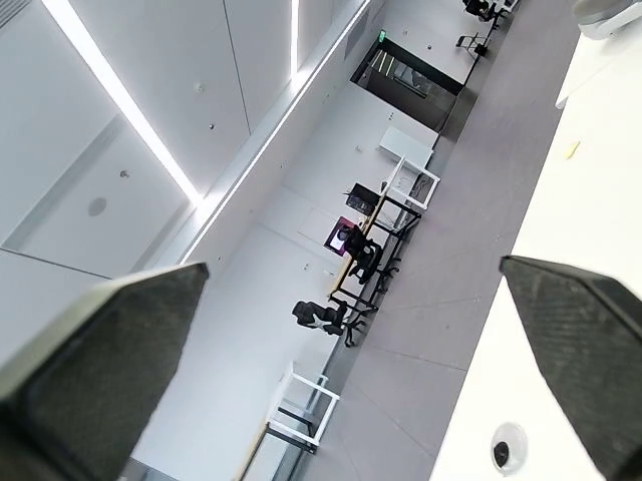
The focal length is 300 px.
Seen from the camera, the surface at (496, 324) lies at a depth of 19.4 inches.
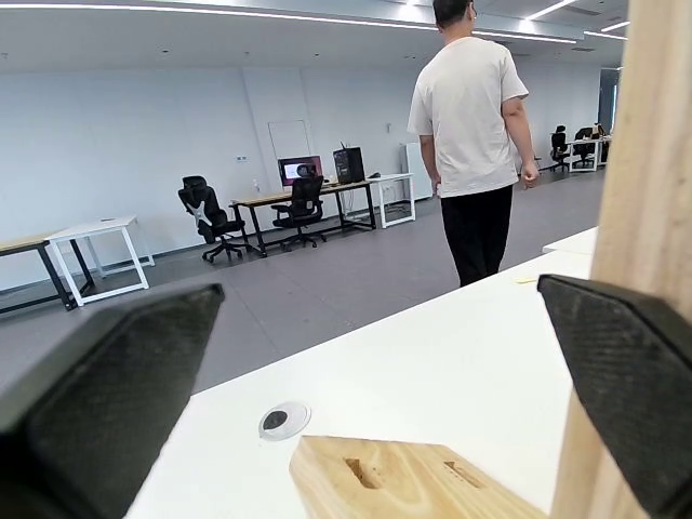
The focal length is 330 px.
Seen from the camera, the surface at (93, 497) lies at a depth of 2.0 inches.
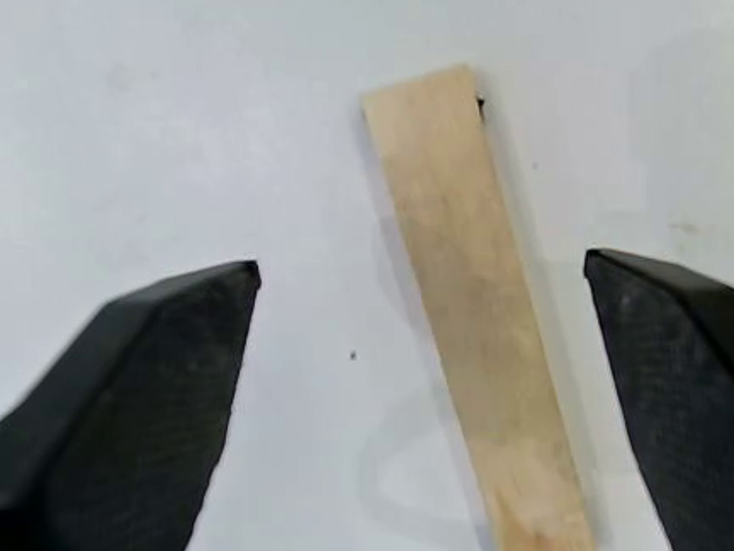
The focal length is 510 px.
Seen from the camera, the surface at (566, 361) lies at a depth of 5.6 inches.
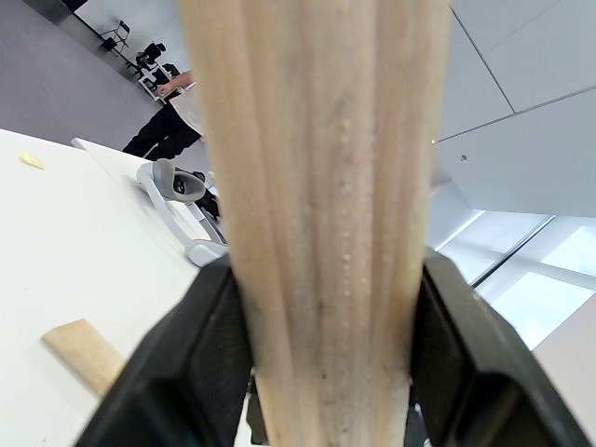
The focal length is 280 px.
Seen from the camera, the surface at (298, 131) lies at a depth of 2.2 inches.
